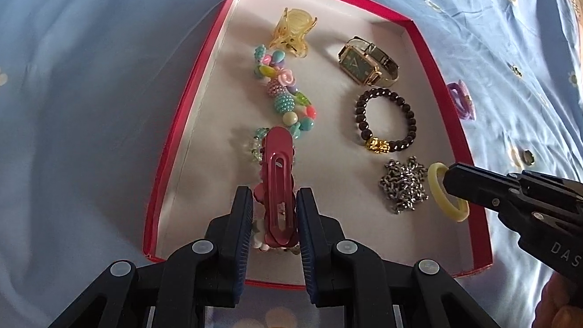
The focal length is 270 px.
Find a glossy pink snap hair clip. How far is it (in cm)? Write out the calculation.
Location: (279, 190)
Opposite edges: (271, 129), (278, 247)
Span in pixels = sqrt((278 - 271)**2 + (247 - 129)**2) = 118 px
True span ~ 5.6 cm
Depth = focal length * true span / span in pixels = 270 * 5.6 / 118 = 12.8 cm
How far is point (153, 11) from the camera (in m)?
0.23
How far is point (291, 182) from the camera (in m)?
0.13
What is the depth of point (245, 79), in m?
0.19
